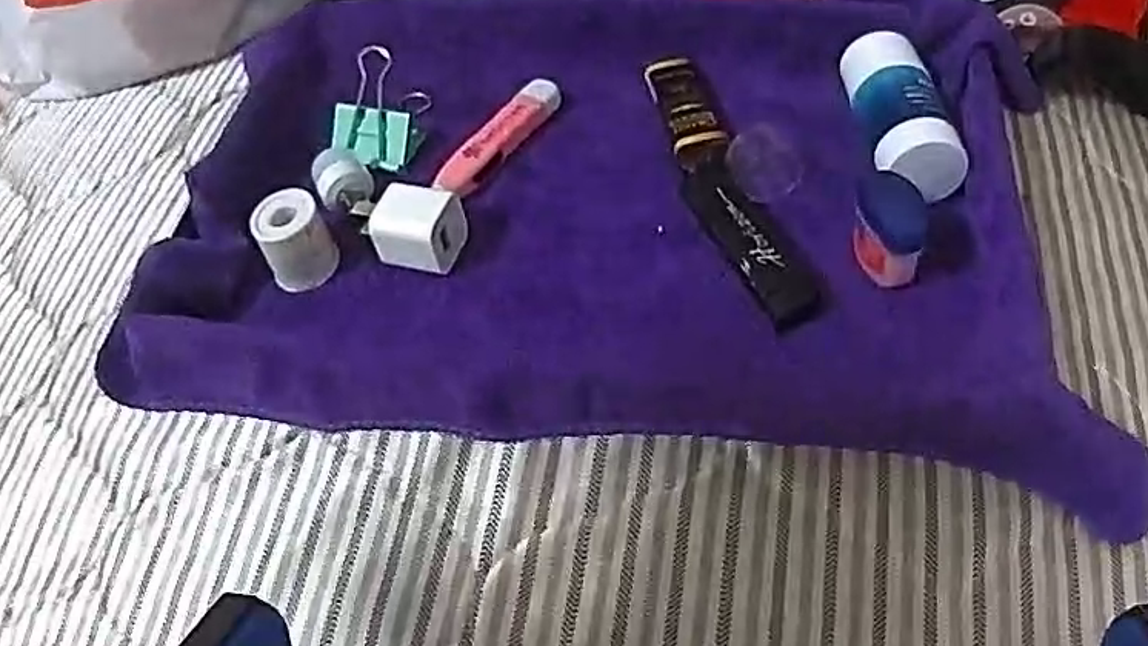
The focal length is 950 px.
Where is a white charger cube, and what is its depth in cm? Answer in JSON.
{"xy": [416, 222], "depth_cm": 34.5}
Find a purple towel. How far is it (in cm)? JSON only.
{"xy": [587, 311], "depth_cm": 34.8}
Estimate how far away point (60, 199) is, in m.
0.417
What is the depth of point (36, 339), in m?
0.361
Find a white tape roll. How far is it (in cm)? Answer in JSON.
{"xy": [288, 228], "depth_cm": 34.2}
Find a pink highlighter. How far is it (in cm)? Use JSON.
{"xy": [536, 103], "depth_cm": 40.6}
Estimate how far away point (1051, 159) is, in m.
0.398
